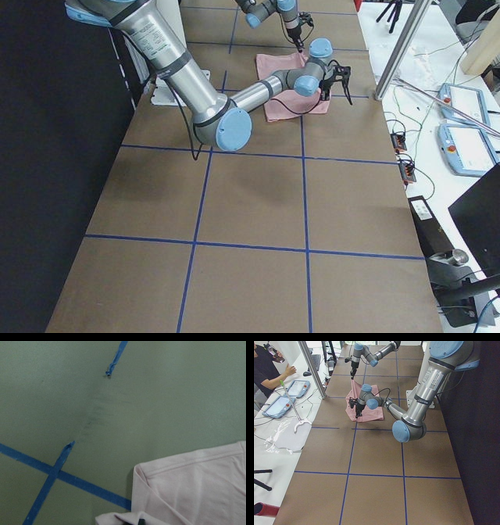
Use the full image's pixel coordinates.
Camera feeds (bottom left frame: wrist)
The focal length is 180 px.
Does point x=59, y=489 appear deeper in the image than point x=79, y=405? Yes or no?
No
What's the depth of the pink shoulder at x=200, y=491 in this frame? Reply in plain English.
The pink shoulder at x=200, y=491 sits 20.4 centimetres from the camera.
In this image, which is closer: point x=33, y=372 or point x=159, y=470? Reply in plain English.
When point x=33, y=372 and point x=159, y=470 are compared by distance to the camera, the closer is point x=159, y=470.
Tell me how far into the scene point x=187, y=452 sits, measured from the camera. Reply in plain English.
Point x=187, y=452 has a depth from the camera of 22.2 centimetres.
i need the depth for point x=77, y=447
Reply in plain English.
The camera sees point x=77, y=447 at a depth of 22.4 centimetres.
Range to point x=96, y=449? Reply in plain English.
The camera depth at point x=96, y=449 is 22.3 centimetres.
